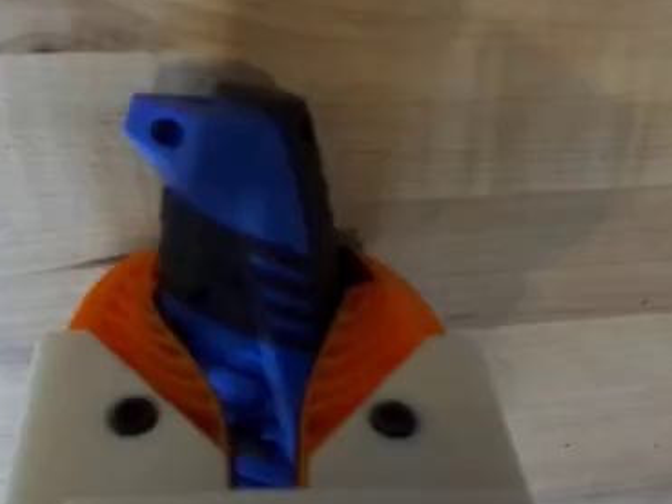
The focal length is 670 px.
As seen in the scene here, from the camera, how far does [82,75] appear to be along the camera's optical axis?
0.170 m

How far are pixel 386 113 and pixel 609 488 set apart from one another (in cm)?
18.2

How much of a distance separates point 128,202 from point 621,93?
149 millimetres

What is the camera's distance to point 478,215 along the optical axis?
215 mm

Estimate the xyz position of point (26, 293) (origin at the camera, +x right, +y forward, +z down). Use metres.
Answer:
(-0.092, 0.190, 0.013)

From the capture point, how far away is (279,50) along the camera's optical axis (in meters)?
0.180

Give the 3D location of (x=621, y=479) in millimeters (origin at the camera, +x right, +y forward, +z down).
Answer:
(111, 278, 89)

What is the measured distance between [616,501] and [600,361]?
71mm

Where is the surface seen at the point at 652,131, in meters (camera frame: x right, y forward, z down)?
(0.096, 0.217, -0.037)

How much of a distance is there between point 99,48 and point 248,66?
0.040 meters

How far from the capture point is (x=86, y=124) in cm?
17.5

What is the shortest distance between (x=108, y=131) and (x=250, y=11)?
5.0 cm

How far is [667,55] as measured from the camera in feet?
0.682

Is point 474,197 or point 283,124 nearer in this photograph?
point 283,124

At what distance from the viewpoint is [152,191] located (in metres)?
0.187

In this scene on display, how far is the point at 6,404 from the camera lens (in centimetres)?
20.3

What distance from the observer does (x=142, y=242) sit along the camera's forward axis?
19.2 cm

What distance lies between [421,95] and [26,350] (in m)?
0.142

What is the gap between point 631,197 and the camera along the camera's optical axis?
0.225 meters

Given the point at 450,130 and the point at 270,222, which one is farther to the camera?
the point at 450,130

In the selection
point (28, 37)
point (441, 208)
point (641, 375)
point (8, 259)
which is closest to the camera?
point (28, 37)

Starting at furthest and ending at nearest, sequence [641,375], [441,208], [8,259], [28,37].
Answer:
1. [641,375]
2. [441,208]
3. [8,259]
4. [28,37]
